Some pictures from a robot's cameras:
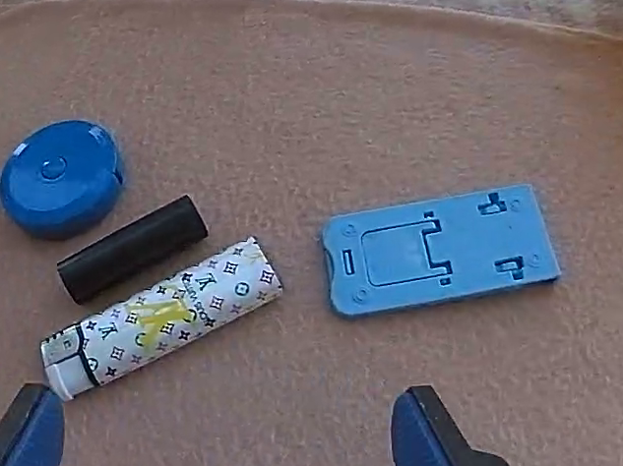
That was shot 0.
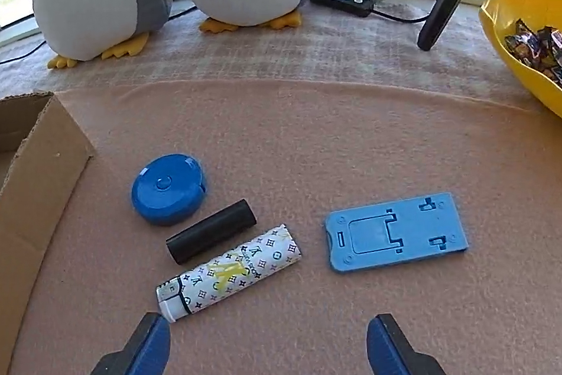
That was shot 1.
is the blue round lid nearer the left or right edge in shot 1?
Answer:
left
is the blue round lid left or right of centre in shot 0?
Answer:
left
